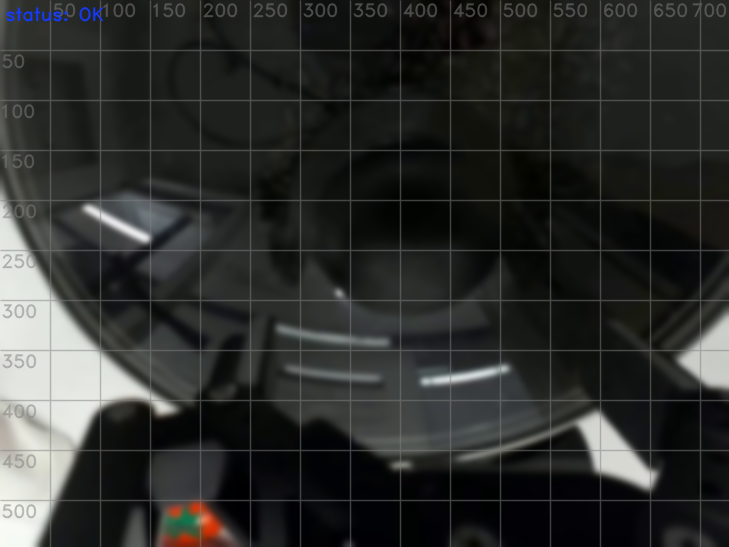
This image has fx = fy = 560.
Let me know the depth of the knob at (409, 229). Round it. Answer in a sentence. Judging by eye, the knob at (409, 229) is 13cm from the camera.
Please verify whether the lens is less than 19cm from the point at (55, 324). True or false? False
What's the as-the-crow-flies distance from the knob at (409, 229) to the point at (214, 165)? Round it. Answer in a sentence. The segment joining the knob at (409, 229) and the point at (214, 165) has a length of 17cm.
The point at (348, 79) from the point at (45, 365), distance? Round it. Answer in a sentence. The point at (348, 79) and the point at (45, 365) sit about 25cm from each other.
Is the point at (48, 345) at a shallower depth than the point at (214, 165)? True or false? False
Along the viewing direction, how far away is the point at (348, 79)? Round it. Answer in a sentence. The point at (348, 79) has a depth from the camera of 26cm.
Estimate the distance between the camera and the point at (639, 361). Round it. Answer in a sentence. Looking through the camera, the point at (639, 361) is about 14cm away.
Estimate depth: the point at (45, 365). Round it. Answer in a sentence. The point at (45, 365) lies at roughly 33cm from the camera.
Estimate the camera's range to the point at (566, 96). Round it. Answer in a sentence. In camera coordinates, the point at (566, 96) has a depth of 26cm.
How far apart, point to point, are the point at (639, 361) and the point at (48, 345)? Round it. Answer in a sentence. The real-world distance between the point at (639, 361) and the point at (48, 345) is approximately 32cm.
